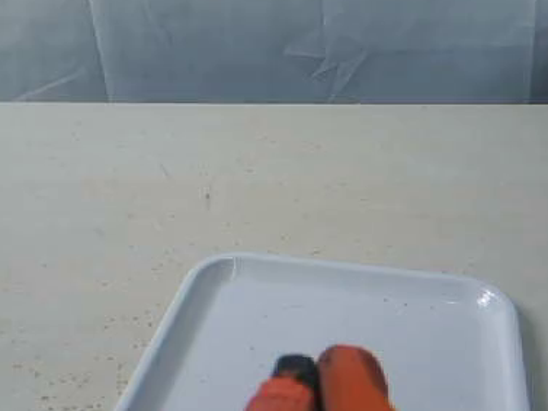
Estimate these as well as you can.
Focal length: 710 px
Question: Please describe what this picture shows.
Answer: A white tray with rounded corners rests on a pale, speckled surface in front of a grey-blue sheet, with orange-red and black gripper tips visible at the bottom edge.

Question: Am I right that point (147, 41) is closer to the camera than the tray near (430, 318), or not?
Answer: No

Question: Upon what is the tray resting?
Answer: The tray is resting on a pale, speckled tabletop.

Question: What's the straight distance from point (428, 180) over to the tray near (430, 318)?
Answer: ~16.6 cm

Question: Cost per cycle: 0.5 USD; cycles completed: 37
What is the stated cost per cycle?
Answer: 0.5 USD

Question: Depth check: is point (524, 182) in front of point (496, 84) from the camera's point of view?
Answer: Yes

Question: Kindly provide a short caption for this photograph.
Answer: Empty white tray before a robotic gripper

